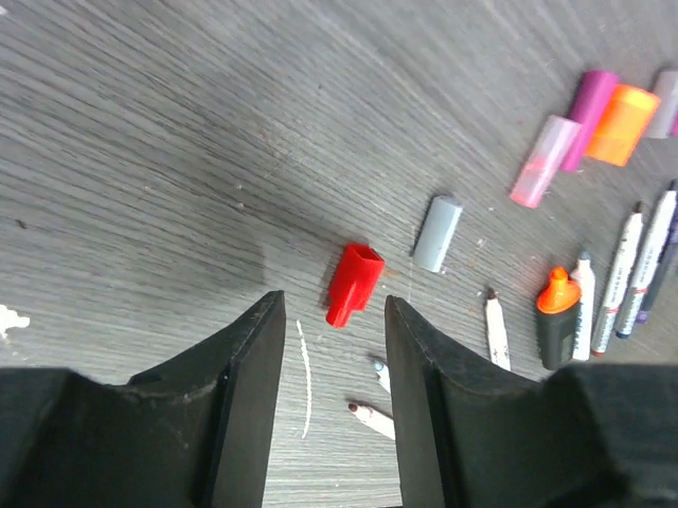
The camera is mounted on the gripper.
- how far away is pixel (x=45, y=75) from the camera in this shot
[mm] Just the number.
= 98
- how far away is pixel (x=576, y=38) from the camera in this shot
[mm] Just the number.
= 161
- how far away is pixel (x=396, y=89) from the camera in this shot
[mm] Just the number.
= 139
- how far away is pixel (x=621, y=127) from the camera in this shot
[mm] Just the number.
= 179
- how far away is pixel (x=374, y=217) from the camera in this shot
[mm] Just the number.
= 162
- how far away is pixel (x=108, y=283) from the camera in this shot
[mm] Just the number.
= 130
